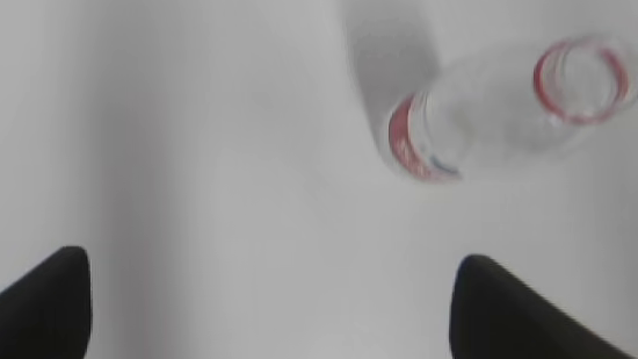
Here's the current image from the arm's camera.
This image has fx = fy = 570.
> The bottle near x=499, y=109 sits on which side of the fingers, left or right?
right
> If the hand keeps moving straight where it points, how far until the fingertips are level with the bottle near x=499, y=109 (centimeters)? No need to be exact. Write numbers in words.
fourteen centimetres
